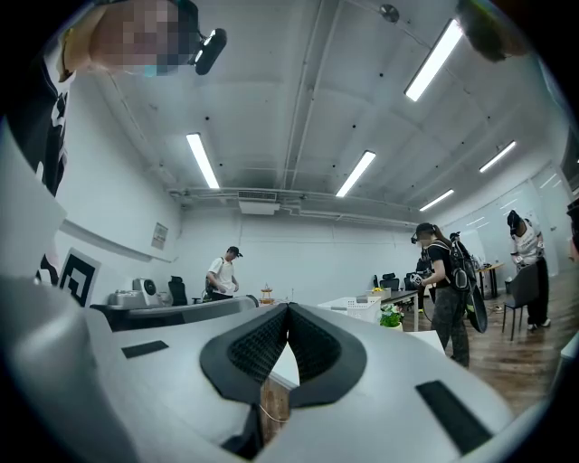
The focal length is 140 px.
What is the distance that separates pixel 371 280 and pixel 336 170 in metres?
3.163

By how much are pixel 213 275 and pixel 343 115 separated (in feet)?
10.973

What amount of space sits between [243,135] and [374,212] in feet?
13.865

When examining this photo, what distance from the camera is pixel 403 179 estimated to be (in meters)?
3.127

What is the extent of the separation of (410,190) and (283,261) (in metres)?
4.679

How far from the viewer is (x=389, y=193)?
12.371ft

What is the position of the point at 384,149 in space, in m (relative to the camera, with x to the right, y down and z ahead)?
(2.070, -1.849, 2.352)

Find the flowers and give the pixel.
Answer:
(391, 316)

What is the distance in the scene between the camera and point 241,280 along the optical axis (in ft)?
9.909

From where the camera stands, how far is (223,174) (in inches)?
109.34

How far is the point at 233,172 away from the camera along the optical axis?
109.15 inches

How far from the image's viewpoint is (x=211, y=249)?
3.112m

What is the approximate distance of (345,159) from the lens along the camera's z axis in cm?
271.8

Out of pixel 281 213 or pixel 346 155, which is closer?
pixel 346 155

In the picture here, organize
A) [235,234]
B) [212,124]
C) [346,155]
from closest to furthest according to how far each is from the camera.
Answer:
[212,124], [346,155], [235,234]

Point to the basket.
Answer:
(360,309)

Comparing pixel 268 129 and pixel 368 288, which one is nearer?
pixel 268 129

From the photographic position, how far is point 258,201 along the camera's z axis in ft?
9.584

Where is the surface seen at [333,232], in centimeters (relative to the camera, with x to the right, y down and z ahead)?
(124.9, -3.9, 375.2)
